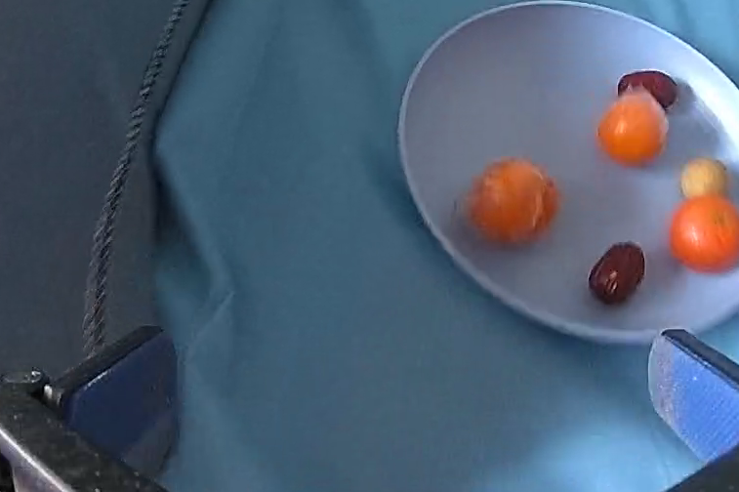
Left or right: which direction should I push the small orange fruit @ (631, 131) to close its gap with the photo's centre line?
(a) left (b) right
(a)
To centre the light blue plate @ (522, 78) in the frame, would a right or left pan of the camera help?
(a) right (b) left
(a)
